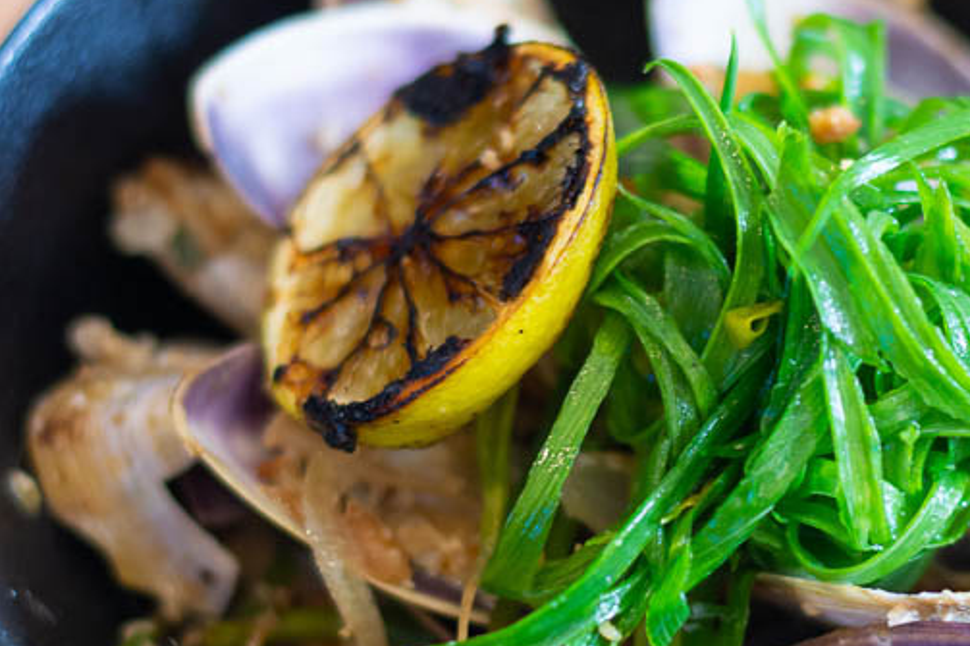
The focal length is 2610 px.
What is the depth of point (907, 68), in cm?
37.1
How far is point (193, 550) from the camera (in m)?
0.329
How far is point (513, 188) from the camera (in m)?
0.302
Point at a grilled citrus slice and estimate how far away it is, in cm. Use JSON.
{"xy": [440, 247], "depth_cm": 30.5}
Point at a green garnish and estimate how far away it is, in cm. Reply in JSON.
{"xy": [789, 365], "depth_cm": 29.3}
